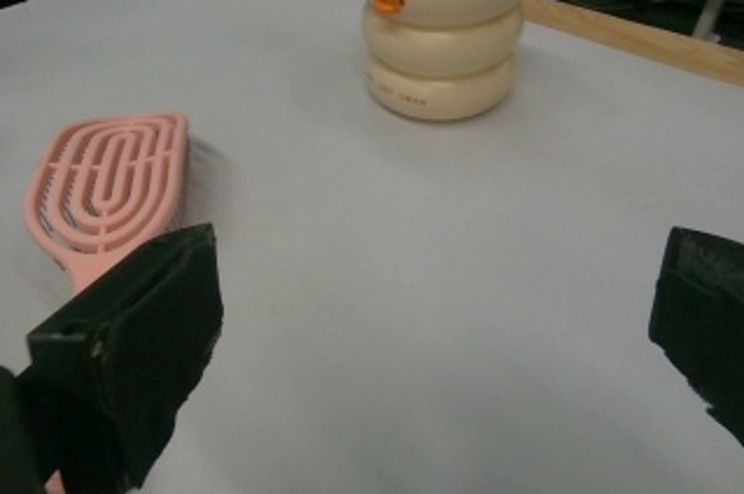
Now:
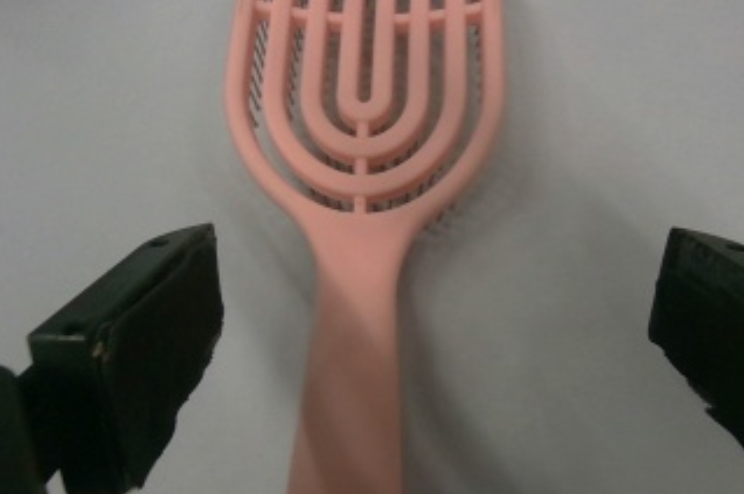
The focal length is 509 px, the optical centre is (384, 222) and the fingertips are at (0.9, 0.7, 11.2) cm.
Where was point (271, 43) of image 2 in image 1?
[55, 181]
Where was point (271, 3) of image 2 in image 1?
[58, 163]
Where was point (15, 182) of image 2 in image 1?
out of view
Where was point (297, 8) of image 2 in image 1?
[74, 165]
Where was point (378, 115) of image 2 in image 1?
[114, 205]
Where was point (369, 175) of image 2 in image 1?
[107, 234]
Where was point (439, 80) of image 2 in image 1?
[147, 185]
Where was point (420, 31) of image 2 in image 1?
[140, 167]
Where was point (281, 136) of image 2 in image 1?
[56, 222]
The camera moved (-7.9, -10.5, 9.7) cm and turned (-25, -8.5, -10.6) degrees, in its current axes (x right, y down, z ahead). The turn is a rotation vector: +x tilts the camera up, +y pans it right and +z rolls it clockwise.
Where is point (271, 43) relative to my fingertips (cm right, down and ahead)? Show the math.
Same point in image 1: (55, 181)
Lens distortion: small
Without the rotation = (55, 181) rotated by (25, 8.5, 10.6) degrees = (145, -114)
Disparity in y = -114 - 43 = -157 px
Pixels from centre = -114 - 222 = -336 px
Depth = (focal length * move down - pixels from centre * move ahead) / disparity = (509 * (-10.5) - (-336) * 9.7) / (-157) = (-5344.5 - (-3259.2)) / (-157) = -2085.3 / (-157) = 13.3 cm
Right of the camera = (x - centre x) * depth / focal length = (271 - 384) * 13.3 / 509 = -3.0 cm
Down from the camera = (y - centre y) * depth / focal length = (43 - 222) * 13.3 / 509 = -4.7 cm
From the fingertips = (right, down, depth) - fingertips = (-3.0, -4.7, 13.3) - (0.9, 0.7, 11.2) = (-3.9, -5.4, 2.1) cm
Would closing now pinch that exact spot? no
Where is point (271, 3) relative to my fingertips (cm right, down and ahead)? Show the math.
Same point in image 1: (58, 163)
Lens distortion: small
Without the rotation = (58, 163) rotated by (25, 8.5, 10.6) degrees = (147, -137)
Disparity in y = -137 - 3 = -140 px
Pixels from centre = -137 - 222 = -359 px
Depth = (focal length * move down - pixels from centre * move ahead) / disparity = (509 * (-10.5) - (-359) * 9.7) / (-140) = (-5344.5 - (-3482.3)) / (-140) = -1862.2 / (-140) = 13.3 cm
Right of the camera = (x - centre x) * depth / focal length = (271 - 384) * 13.3 / 509 = -3.0 cm
Down from the camera = (y - centre y) * depth / focal length = (3 - 222) * 13.3 / 509 = -5.7 cm
From the fingertips = (right, down, depth) - fingertips = (-3.0, -5.7, 13.3) - (0.9, 0.7, 11.2) = (-3.9, -6.4, 2.1) cm
Would closing now pinch that exact spot? no
